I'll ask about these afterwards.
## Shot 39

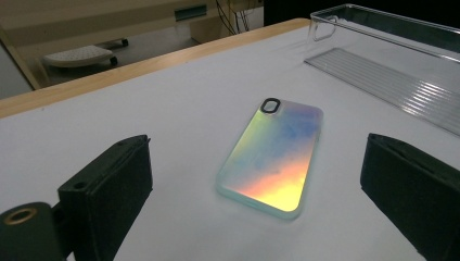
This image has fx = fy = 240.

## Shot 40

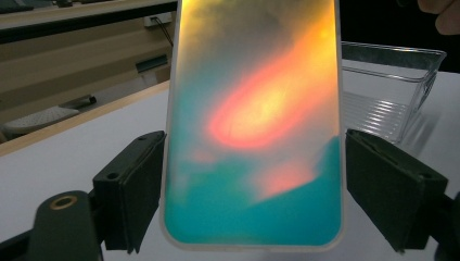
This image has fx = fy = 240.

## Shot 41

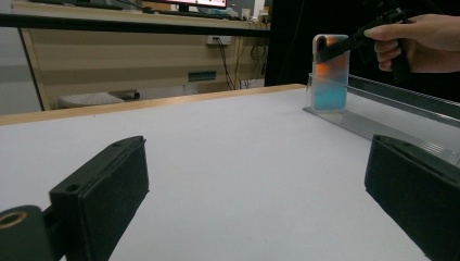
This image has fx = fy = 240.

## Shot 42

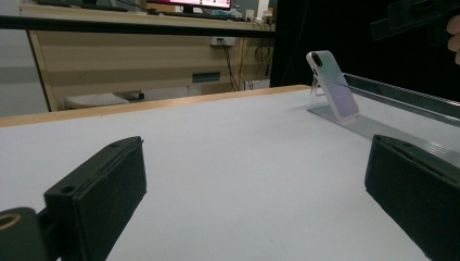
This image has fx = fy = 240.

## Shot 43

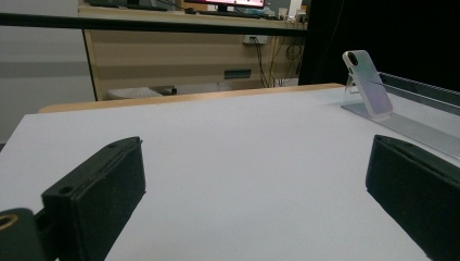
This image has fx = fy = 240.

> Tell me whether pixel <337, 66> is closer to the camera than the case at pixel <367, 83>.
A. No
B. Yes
A
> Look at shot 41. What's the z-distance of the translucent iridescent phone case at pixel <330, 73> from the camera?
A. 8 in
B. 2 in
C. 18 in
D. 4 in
C
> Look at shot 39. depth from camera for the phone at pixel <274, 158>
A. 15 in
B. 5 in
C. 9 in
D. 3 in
C
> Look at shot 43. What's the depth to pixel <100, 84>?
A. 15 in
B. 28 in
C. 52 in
C
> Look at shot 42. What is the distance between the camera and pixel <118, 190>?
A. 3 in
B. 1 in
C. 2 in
A
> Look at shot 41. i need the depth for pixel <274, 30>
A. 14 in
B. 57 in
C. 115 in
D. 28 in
B
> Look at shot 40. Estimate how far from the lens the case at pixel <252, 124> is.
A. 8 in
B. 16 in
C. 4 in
C
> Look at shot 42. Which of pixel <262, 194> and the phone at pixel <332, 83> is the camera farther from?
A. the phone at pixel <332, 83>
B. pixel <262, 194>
A
